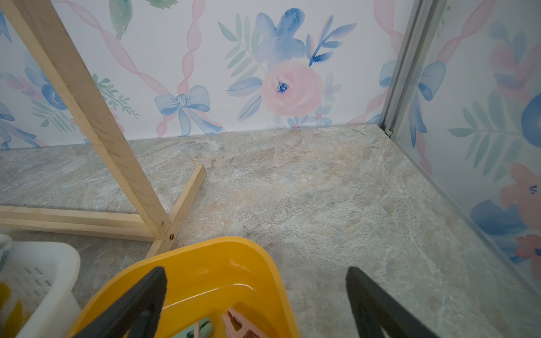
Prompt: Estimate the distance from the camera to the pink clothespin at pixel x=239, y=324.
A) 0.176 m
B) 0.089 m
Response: A)

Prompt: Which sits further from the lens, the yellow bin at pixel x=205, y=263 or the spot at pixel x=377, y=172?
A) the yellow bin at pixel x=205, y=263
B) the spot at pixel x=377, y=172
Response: B)

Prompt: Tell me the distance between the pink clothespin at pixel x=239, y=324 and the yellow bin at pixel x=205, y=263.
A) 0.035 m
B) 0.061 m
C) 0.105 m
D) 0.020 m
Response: B)

